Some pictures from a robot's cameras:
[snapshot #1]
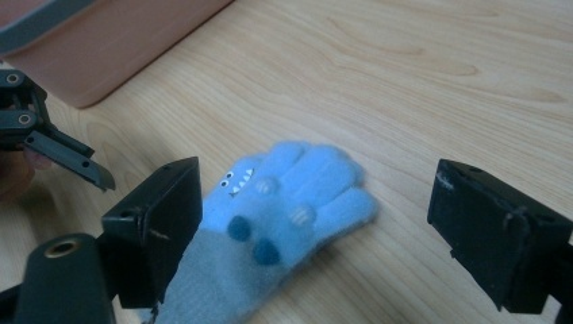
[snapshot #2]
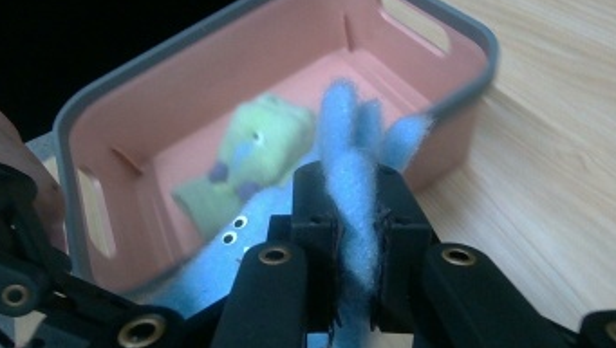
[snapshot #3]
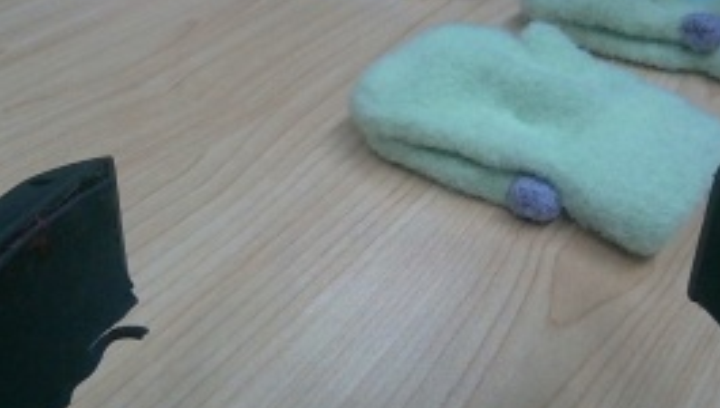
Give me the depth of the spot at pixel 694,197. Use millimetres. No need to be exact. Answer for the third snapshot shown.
158
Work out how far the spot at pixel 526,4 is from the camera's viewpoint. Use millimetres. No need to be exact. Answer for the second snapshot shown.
359
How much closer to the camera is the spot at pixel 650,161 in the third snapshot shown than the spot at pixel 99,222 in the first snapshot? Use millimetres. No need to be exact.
47
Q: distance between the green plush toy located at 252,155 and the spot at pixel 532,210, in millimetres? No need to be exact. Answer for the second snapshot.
188
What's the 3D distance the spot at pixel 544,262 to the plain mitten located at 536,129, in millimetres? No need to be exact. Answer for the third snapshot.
41
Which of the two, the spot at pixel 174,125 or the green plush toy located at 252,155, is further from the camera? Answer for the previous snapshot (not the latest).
spot at pixel 174,125
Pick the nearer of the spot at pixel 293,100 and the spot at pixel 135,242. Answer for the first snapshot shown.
spot at pixel 135,242
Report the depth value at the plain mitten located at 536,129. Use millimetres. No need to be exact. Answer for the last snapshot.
179
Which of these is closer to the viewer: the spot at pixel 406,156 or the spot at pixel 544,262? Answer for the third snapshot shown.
spot at pixel 544,262
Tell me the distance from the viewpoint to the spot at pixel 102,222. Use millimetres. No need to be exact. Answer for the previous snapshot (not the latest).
276
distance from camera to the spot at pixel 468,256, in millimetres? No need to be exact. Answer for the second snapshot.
71
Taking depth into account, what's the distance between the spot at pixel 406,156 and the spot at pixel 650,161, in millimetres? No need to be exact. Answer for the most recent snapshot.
72
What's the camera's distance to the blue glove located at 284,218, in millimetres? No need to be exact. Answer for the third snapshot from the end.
165
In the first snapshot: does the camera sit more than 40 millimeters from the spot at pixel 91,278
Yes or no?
yes
